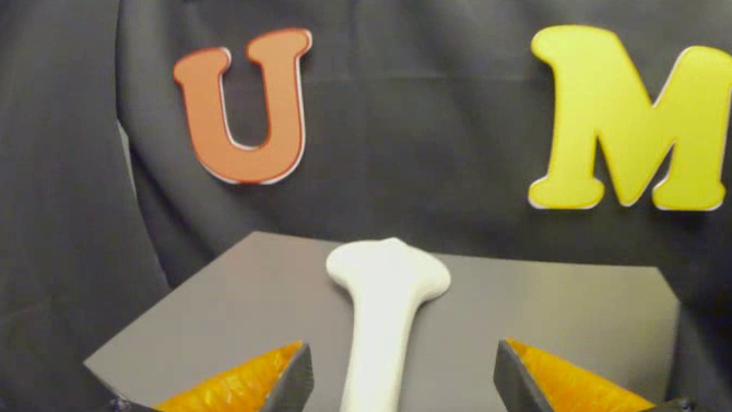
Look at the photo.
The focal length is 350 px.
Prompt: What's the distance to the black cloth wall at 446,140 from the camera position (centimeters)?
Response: 46.9 cm

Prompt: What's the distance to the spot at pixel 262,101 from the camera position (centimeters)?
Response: 51.0 cm

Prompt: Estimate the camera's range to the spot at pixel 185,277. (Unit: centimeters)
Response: 70.3 cm

